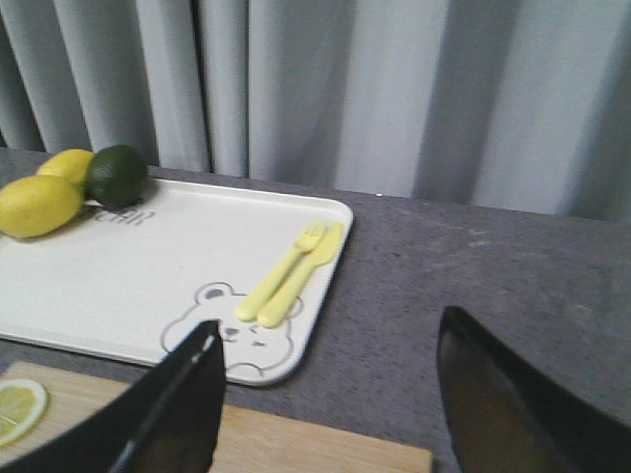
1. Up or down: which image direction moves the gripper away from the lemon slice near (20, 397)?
up
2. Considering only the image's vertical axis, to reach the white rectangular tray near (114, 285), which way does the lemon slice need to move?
up
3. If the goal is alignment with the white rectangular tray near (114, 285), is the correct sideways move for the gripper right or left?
left
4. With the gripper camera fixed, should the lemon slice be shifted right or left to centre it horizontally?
right
